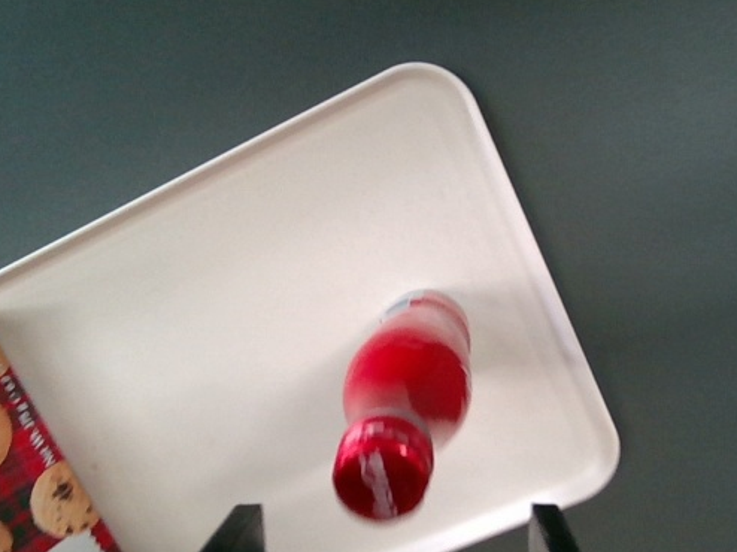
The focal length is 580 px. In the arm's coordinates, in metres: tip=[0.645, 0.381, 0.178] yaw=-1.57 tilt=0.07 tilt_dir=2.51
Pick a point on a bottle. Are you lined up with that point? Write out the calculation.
Bottle: at (408, 378)
Where the gripper would land: (391, 517)
Offset right in the image ≈ 0.002 m
Offset up in the image ≈ 0.027 m
Image right, in the arm's axes = (cos(yaw), sin(yaw)) = (cos(-1.57), sin(-1.57)) = (0.001, -1.000)
Image up, in the arm's axes = (-sin(yaw), cos(yaw)) = (1.000, 0.001)
Move = offset right × image right + offset up × image up = 0.002 × (0.001, -1.000) + 0.027 × (1.000, 0.001) = (0.027, -0.002) m
Target = tip + move = (0.645, 0.381) + (0.027, -0.002) = (0.672, 0.379) m
Length of the move = √(0.027² + (-0.002)²) = 0.027 m
Lined up (within 0.02 m)? 0.027 ≥ 0.02, so no
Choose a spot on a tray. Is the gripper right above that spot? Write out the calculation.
Tray: at (182, 334)
Where the gripper would land: (391, 517)
Offset right in the image ≈ -0.140 m
Offset up in the image ≈ 0.018 m
Image right, in the arm's axes = (cos(yaw), sin(yaw)) = (cos(-1.57), sin(-1.57)) = (0.001, -1.000)
Image up, in the arm's axes = (-sin(yaw), cos(yaw)) = (1.000, 0.001)
Move = offset right × image right + offset up × image up = -0.140 × (0.001, -1.000) + 0.018 × (1.000, 0.001) = (0.018, 0.140) m
Target = tip + move = (0.645, 0.381) + (0.018, 0.140) = (0.663, 0.521) m
Length of the move = √(0.018² + 0.140²) = 0.141 m
Lined up (within 0.02 m)? 0.141 ≥ 0.02, so no
